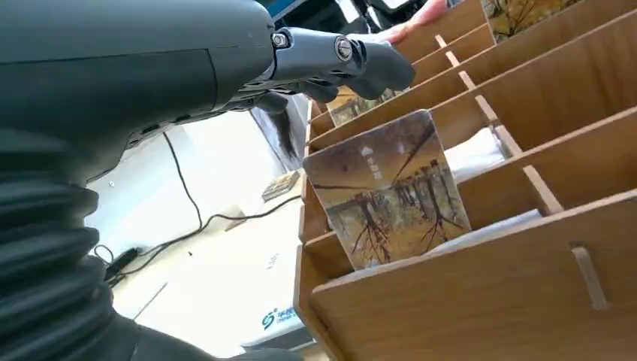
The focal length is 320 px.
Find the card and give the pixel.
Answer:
[386, 189]

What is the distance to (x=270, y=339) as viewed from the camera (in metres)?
0.195
